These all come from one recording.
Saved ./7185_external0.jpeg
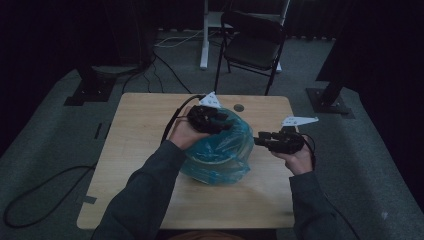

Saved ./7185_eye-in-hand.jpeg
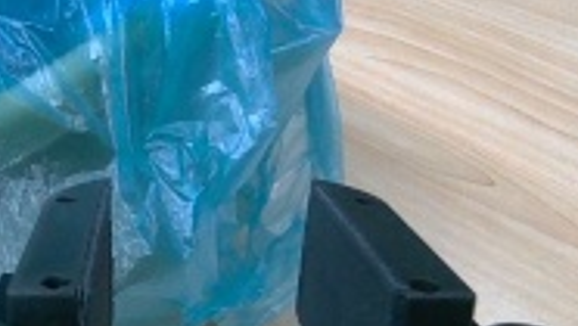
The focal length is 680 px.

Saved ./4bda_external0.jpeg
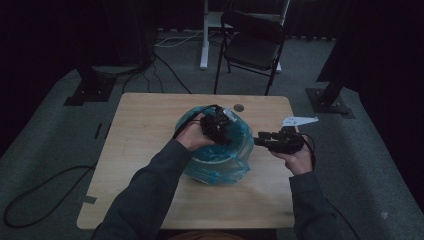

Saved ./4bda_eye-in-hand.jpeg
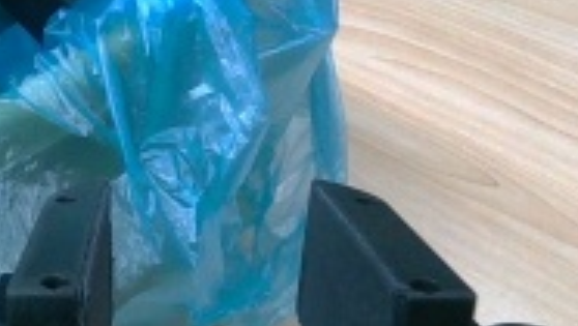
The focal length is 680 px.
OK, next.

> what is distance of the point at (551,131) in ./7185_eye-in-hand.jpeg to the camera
Roughly 37cm.
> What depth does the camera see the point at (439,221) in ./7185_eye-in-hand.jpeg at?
Roughly 34cm.
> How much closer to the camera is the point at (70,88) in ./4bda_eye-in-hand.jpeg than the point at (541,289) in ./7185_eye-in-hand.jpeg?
17cm.
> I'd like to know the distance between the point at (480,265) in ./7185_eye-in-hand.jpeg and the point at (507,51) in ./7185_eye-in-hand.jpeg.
Roughly 15cm.
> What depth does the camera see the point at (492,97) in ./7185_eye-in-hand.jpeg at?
Roughly 39cm.
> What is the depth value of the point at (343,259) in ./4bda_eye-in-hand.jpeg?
Roughly 9cm.
